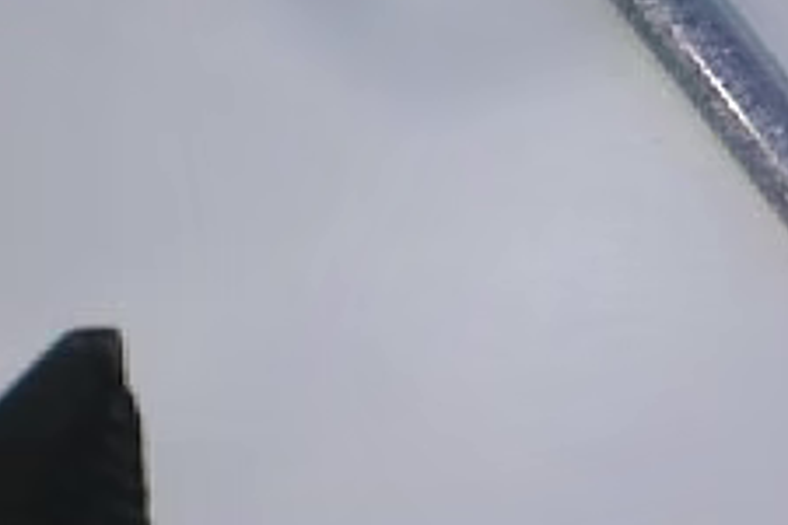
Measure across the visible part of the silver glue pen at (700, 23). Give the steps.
Real size ≈ 1.7 cm
Edges: (655, 58), (727, 3)
Size in the image = √((727 - 655)² + (58 - 3)²) = 91 px
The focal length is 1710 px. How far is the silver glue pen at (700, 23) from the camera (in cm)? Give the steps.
Depth = focal length · real size / size in the image = 1710 · 1.7 / 91 = 31.9 cm
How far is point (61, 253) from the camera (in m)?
0.328
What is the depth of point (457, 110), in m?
0.317
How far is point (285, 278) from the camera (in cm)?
32.6
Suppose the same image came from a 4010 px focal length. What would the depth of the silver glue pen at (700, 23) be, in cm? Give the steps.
Depth = focal length · real size / size in the image = 4010 · 1.7 / 91 = 74.9 cm
